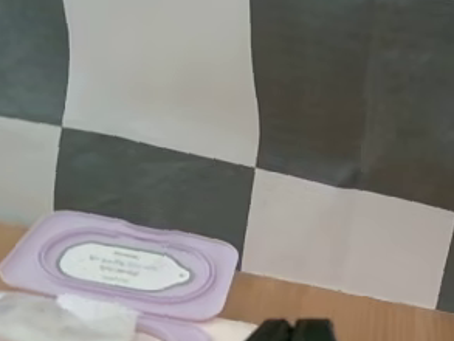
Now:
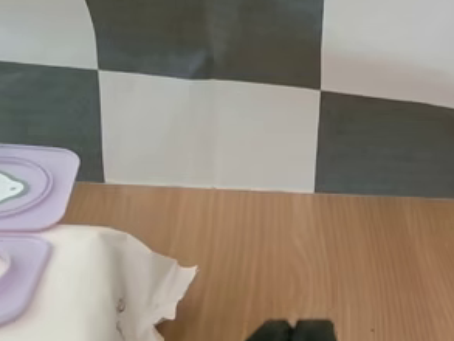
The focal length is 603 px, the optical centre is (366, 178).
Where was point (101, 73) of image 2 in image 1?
[257, 171]
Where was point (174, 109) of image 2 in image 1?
[316, 212]
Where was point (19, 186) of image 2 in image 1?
[186, 274]
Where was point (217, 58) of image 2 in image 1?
[365, 171]
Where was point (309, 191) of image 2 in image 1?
[430, 307]
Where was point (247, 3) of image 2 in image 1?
[403, 127]
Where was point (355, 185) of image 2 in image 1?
out of view
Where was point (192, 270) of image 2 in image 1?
out of view
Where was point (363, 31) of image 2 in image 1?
out of view
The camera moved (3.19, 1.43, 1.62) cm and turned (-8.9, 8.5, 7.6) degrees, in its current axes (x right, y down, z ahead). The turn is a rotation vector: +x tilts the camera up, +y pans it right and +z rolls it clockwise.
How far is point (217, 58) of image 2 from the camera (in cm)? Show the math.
In image 1: (365, 171)
Lens distortion: small
Without the rotation = (365, 171) rotated by (8.9, -8.5, -7.6) degrees = (267, 82)
Disparity in x = 267 - 217 = 50 px
Pixels from centre = 267 - 366 = -99 px
Depth = (focal length * move right - pixels from centre * move ahead) / disparity = (603 * 3.19 - (-99) * 1.62) / 50 = (1923.57 - (-160.38)) / 50 = 2083.95 / 50 = 41.7 cm
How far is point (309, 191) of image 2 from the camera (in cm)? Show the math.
In image 1: (430, 307)
Lens distortion: small
Without the rotation = (430, 307) rotated by (8.9, -8.5, -7.6) degrees = (350, 208)
Disparity in x = 350 - 309 = 41 px
Pixels from centre = 350 - 366 = -16 px
Depth = (focal length * move right - pixels from centre * move ahead) / disparity = (603 * 3.19 - (-16) * 1.62) / 41 = (1923.57 - (-25.92)) / 41 = 1949.49 / 41 = 47.5 cm
